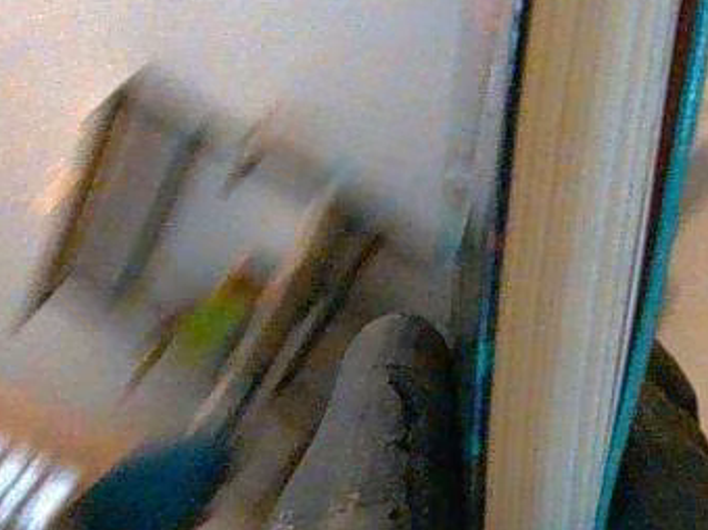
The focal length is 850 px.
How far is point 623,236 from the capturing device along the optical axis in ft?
0.18

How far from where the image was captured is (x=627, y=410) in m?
0.06

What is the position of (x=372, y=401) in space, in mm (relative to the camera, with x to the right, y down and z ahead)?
(2, 12, 73)

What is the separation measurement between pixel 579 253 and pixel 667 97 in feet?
0.04

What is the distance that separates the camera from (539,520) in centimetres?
6.0

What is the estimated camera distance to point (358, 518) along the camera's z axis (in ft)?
0.20

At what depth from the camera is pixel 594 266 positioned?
5.7 cm

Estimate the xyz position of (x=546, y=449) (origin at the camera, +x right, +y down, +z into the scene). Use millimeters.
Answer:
(14, 13, 59)

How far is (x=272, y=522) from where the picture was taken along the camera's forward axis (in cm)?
6.5

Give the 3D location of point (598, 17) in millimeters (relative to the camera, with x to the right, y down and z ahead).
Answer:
(16, -16, 55)

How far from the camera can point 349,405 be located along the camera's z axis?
73mm

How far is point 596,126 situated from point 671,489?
2.9 cm

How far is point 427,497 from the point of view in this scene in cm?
6.3

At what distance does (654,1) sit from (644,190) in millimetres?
13

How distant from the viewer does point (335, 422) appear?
0.07 metres
